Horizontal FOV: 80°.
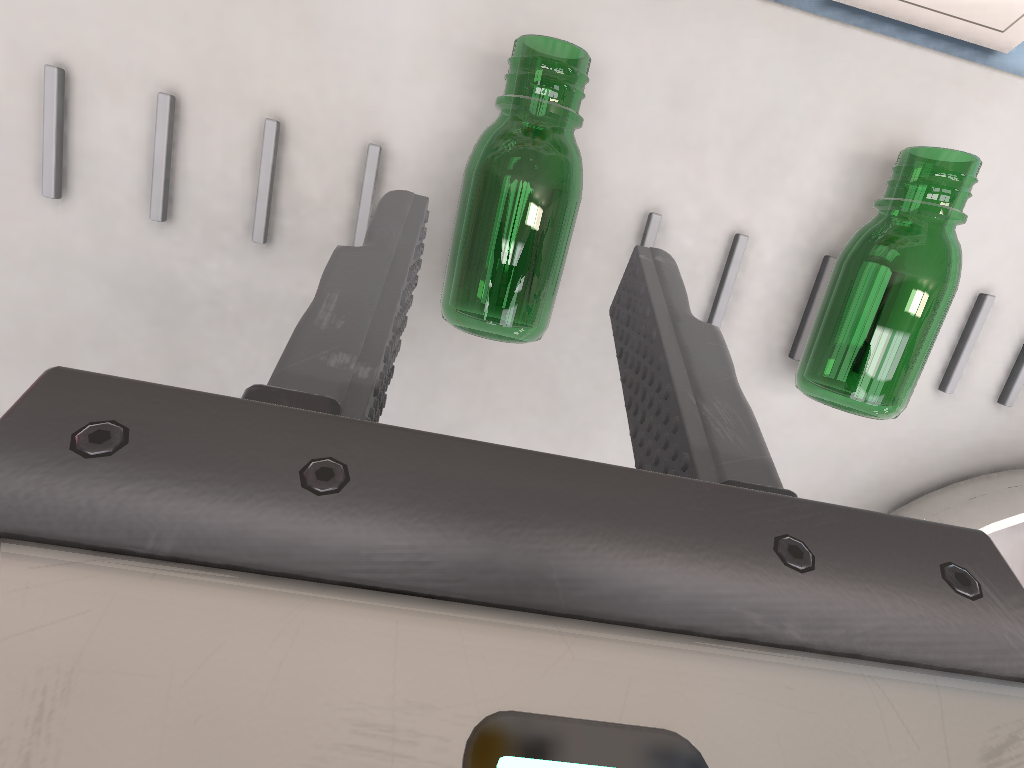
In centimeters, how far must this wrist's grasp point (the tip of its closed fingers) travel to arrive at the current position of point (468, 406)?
9.5

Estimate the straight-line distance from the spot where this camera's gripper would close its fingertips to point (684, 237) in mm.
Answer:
95

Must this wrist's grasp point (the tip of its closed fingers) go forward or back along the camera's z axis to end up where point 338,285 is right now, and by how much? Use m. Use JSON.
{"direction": "back", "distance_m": 0.044}

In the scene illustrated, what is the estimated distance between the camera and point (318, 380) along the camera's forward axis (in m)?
0.087

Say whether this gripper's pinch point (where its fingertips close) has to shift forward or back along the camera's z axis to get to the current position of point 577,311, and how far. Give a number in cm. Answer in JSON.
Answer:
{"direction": "forward", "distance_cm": 7.6}

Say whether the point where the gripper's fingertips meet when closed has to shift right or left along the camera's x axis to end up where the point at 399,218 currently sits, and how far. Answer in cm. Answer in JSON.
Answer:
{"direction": "left", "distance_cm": 2.7}

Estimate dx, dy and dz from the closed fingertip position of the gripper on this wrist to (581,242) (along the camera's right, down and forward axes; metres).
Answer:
(0.022, -0.020, 0.069)

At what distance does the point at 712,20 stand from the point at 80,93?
0.673 feet

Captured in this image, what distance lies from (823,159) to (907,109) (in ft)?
0.107

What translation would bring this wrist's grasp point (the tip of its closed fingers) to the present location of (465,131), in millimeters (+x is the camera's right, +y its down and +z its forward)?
(-19, -54, 56)

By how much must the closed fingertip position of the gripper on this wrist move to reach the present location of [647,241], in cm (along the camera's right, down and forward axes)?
(4.5, -1.9, 6.6)

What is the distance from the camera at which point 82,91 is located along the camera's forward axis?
0.194 metres

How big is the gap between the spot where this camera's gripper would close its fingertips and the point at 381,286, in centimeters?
5.1

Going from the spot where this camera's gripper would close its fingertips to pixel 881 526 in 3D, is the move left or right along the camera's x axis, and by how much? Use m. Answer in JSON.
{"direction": "right", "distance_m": 0.041}

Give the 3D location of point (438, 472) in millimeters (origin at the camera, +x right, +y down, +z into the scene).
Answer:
(-8, 9, 64)

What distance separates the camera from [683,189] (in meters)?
0.216

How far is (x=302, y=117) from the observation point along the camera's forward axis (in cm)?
20.1

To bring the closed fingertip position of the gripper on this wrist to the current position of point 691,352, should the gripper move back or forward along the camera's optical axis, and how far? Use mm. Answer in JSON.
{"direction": "back", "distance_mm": 35}

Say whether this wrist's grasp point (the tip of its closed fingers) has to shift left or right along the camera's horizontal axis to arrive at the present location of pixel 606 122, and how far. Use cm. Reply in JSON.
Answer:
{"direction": "right", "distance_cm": 2.9}

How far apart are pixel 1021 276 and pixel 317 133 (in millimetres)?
266
